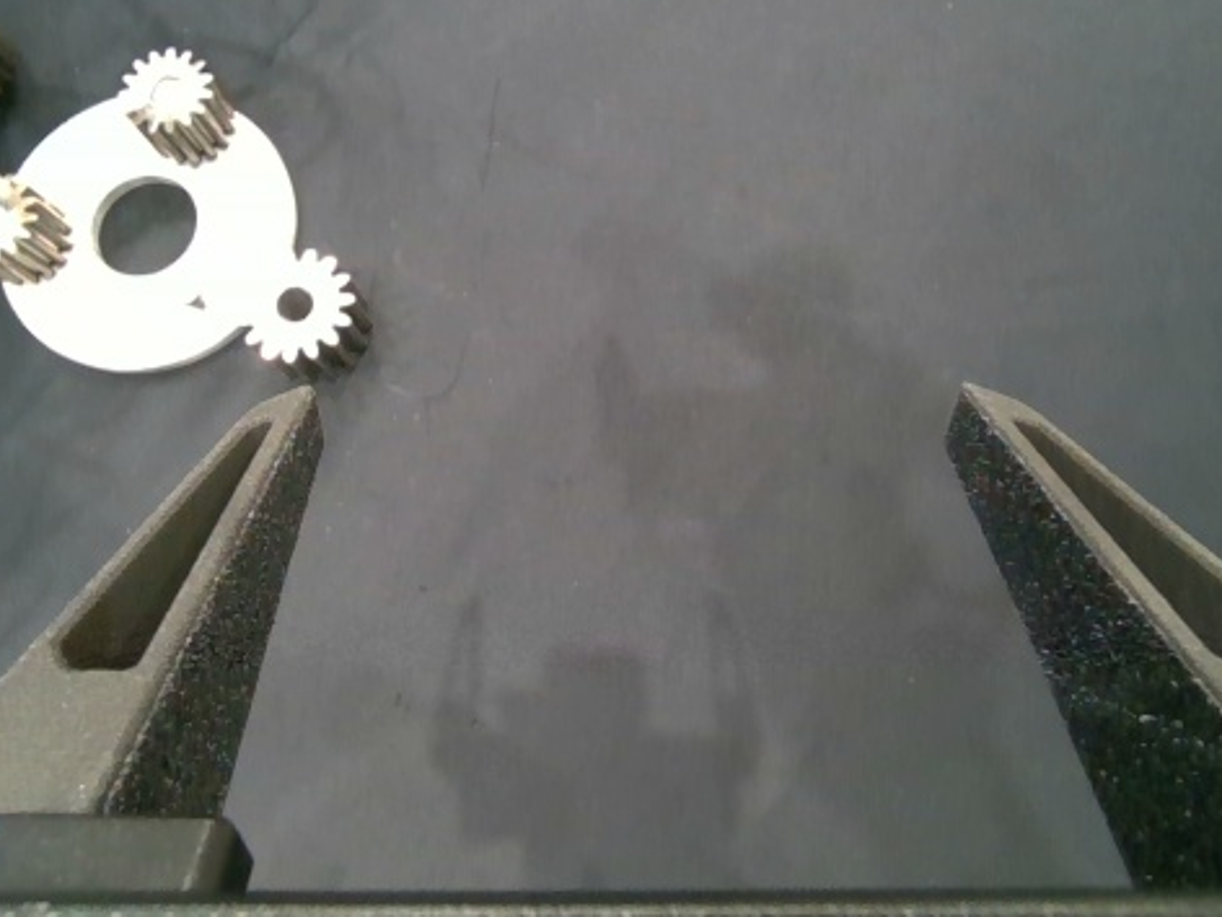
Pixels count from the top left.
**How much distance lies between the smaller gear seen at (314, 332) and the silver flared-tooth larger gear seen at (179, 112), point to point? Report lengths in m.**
Approximately 0.119 meters.

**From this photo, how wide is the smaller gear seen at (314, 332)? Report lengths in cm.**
About 4.4 centimeters across.

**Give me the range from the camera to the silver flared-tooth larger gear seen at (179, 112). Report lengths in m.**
About 0.371 meters from the camera.

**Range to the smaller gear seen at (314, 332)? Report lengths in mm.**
I'd estimate 358 millimeters.

